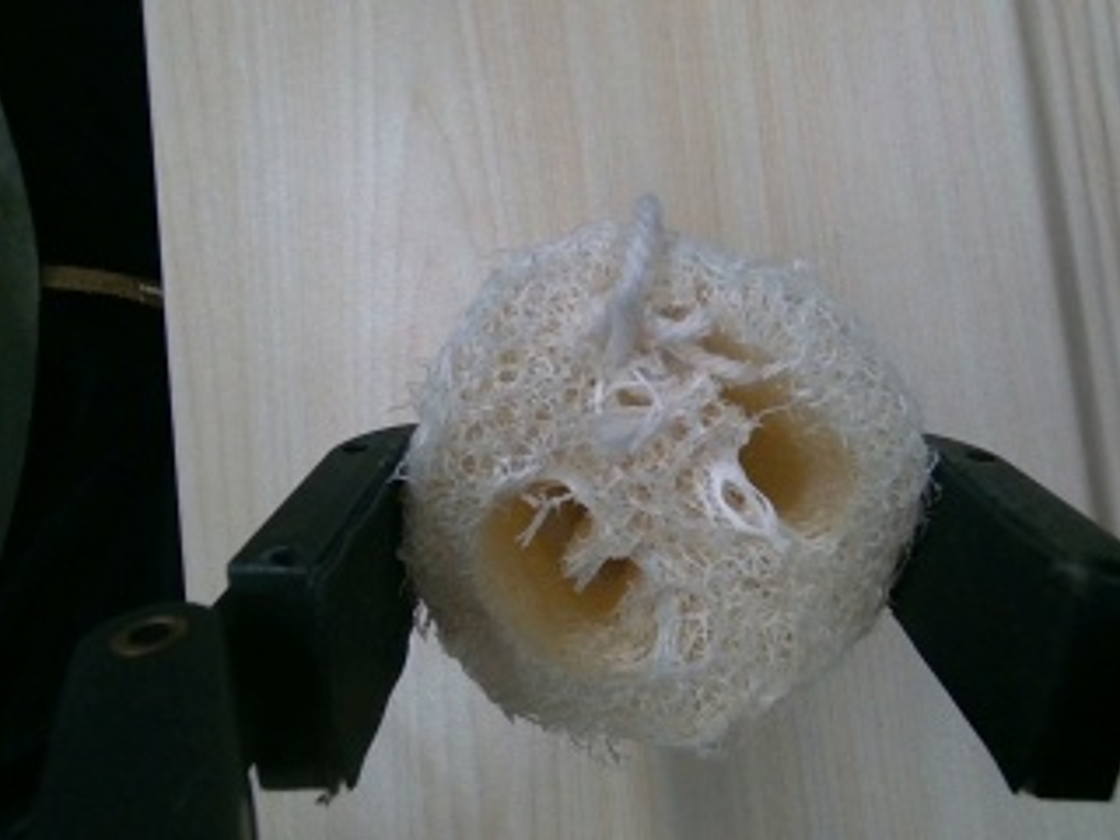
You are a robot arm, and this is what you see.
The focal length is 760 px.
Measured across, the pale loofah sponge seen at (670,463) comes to 5.7 centimeters.
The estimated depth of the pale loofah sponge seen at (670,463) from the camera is 7.9 centimeters.
